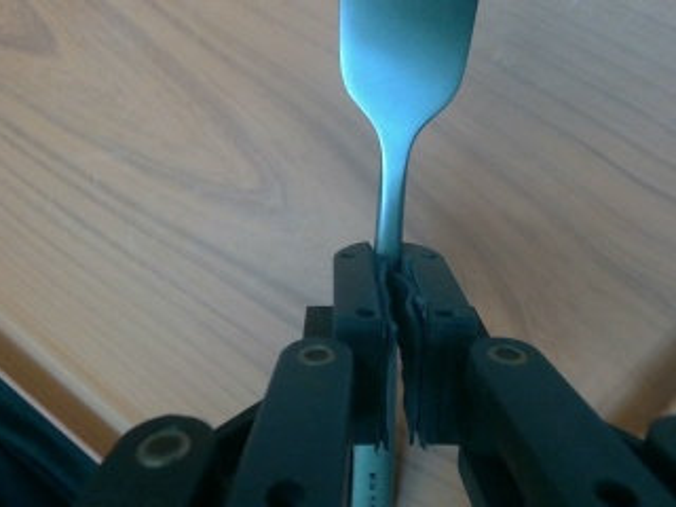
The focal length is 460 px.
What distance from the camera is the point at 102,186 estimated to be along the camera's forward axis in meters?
0.17

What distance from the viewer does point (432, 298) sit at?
0.269 ft

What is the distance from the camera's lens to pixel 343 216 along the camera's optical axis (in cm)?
14.6

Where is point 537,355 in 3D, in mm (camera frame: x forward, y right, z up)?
(70, 31, -16)

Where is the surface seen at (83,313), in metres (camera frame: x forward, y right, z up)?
(0.180, -0.099, -0.024)

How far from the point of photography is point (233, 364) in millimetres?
164

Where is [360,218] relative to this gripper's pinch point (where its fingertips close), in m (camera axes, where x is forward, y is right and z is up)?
(0.032, -0.004, 0.017)

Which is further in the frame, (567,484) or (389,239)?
(389,239)

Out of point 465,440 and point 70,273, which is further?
point 70,273

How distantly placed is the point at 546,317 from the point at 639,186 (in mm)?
43

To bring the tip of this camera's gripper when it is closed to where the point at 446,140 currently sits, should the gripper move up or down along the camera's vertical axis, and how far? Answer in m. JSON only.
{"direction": "up", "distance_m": 0.040}

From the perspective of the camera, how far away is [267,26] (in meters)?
0.14

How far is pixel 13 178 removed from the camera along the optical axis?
182 mm

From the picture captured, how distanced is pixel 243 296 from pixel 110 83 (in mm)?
90

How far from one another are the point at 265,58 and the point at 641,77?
10.8 centimetres

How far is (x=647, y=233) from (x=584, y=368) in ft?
0.14

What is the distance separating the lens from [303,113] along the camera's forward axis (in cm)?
14.6

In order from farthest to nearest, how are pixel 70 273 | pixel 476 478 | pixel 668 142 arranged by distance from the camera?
pixel 70 273 > pixel 668 142 > pixel 476 478

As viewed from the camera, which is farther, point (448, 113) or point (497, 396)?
point (448, 113)

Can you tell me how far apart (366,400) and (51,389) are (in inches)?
6.38

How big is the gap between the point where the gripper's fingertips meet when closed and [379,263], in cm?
1.5

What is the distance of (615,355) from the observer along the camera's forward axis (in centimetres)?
12.8

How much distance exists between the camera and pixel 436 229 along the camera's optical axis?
138 millimetres

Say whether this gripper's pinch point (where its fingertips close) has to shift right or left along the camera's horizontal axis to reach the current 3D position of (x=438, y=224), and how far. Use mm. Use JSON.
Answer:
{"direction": "right", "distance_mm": 19}

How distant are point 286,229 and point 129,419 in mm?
101

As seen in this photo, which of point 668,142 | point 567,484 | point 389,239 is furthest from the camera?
point 668,142

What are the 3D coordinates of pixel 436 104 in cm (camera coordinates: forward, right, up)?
(8.7, 1.9, 2.8)
